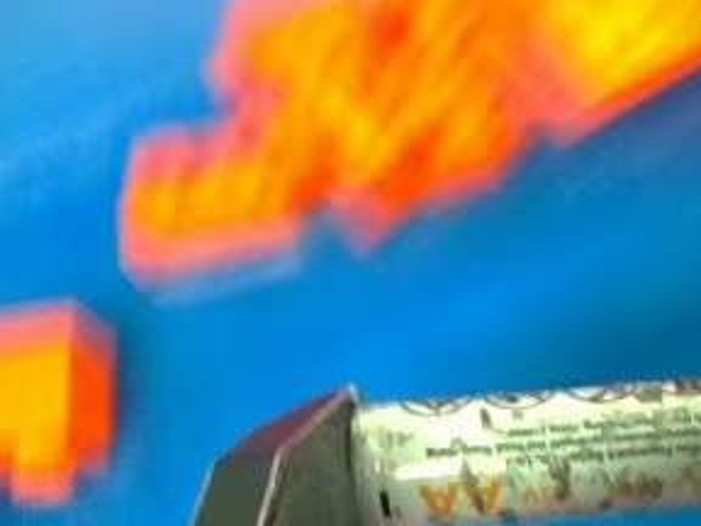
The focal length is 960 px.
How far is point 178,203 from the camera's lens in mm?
174

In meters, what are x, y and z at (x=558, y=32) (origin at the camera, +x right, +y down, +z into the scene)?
(0.036, -0.040, 0.165)

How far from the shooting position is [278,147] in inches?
6.72

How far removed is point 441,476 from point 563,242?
0.075 m

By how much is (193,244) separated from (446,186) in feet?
0.149

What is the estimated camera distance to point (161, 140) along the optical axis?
186mm

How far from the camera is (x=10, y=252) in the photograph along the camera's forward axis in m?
0.185

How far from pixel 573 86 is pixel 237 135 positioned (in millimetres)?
60

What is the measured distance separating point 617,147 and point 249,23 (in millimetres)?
68

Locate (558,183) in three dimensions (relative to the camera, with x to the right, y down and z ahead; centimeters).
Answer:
(3.7, -1.4, 16.7)

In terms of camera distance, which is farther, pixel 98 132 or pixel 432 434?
pixel 98 132

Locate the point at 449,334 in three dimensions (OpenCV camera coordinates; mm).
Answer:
(17, 12, 158)

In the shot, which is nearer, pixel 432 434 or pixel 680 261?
pixel 432 434

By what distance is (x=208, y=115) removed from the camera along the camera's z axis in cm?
18.5

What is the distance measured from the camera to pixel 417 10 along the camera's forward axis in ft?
0.554

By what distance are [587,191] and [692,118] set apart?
0.024 meters

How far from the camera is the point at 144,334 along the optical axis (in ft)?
0.558

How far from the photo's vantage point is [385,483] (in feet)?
0.324

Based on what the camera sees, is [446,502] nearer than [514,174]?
Yes

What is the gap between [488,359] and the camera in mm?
155
